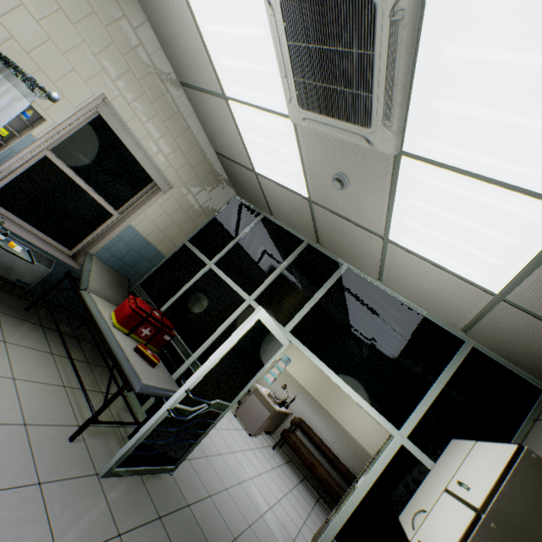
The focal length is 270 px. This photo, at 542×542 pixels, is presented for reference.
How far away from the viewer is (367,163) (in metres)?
2.12

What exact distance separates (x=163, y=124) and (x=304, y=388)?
7441 mm

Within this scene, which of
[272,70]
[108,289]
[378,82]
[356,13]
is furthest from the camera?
[108,289]

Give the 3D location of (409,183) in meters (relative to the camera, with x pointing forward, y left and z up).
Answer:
(1.96, -1.00, 0.64)

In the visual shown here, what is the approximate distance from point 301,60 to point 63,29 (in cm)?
243

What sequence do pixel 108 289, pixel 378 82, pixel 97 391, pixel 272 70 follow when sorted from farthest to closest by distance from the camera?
pixel 108 289 > pixel 97 391 > pixel 272 70 > pixel 378 82

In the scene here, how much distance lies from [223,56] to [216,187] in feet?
7.64

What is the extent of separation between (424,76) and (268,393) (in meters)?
7.00

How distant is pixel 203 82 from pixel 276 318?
2.89 meters

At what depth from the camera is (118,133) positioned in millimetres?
3205

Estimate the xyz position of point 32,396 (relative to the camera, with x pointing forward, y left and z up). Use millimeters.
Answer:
(2408, 2118, -1118)

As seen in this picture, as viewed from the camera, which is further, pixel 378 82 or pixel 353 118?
pixel 353 118

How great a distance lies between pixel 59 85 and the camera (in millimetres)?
2707

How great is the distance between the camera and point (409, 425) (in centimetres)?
265

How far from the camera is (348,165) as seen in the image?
229cm

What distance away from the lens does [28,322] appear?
10.5 feet

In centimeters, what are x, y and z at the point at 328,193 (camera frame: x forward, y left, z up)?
(281, -59, 80)

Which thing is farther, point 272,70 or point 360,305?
point 360,305

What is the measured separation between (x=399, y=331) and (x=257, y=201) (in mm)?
2866

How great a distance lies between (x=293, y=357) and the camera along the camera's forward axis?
28.2ft

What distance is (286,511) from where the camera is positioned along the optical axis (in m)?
4.58

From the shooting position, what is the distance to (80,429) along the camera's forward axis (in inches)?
93.4
